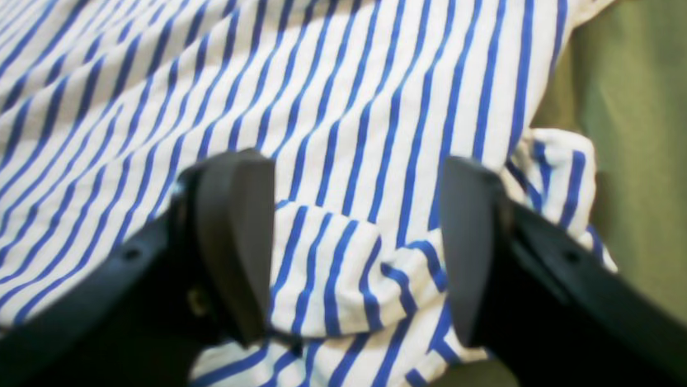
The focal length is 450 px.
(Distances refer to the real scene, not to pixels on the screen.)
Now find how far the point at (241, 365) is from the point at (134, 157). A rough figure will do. 157 millimetres
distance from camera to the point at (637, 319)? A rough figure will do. 61 millimetres
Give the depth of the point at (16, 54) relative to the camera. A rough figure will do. 370 millimetres
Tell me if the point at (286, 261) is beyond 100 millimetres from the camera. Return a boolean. True
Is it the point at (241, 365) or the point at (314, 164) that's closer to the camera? The point at (241, 365)
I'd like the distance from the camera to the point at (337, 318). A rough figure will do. 191 millimetres
